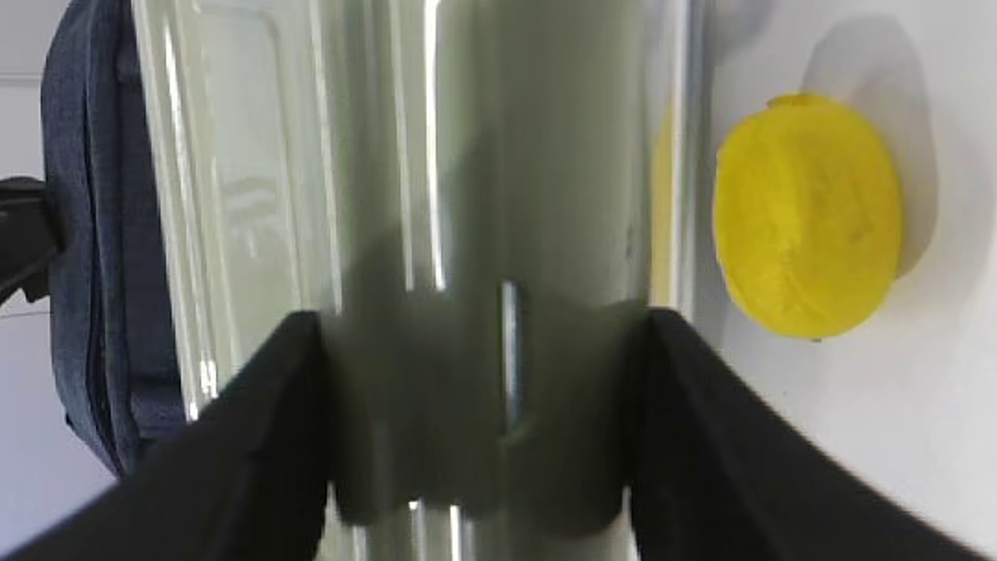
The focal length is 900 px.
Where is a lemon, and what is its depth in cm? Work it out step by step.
Position in the image: (807, 214)
Endpoints: (807, 95), (807, 336)
Size in the image = 336 - 95 = 241 px
Actual size ~ 6.8 cm
Depth = focal length * actual size / size in the image = 900 * 6.8 / 241 = 25.4 cm
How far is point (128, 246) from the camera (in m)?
0.275
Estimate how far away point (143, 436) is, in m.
0.277
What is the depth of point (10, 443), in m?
1.408
